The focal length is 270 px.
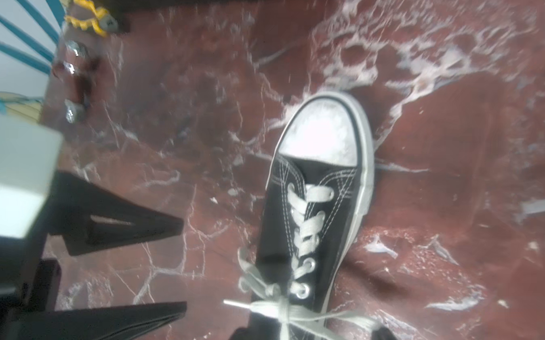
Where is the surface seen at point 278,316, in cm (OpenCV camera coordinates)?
(0.5, 9.3, 18.2)

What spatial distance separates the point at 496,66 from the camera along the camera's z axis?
18.0 centimetres

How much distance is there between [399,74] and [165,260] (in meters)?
0.310

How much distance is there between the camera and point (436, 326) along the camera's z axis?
0.569 feet

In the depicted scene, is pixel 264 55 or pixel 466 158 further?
pixel 264 55

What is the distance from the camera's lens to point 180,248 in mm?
324

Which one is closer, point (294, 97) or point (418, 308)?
point (418, 308)

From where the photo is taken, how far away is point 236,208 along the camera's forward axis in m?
0.289

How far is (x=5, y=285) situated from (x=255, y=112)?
0.705ft

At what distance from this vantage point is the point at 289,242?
22.1 cm

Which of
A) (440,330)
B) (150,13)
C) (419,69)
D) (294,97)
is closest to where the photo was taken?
(440,330)

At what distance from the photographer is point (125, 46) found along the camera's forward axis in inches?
17.83

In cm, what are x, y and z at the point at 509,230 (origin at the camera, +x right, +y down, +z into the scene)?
(15.8, 3.7, 16.0)

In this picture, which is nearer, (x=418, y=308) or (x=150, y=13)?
(x=418, y=308)

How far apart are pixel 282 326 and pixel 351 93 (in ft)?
0.605

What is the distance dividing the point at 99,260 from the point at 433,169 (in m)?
0.431

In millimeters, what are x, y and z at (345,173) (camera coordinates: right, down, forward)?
(53, 2, 190)

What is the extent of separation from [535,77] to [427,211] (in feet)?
0.363

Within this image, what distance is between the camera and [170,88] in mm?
379

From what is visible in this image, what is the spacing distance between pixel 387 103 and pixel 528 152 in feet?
0.338

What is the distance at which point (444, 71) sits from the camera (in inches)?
7.82

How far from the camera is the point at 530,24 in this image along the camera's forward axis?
0.172 metres

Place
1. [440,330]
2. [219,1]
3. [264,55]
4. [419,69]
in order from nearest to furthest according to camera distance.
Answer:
[440,330]
[419,69]
[264,55]
[219,1]
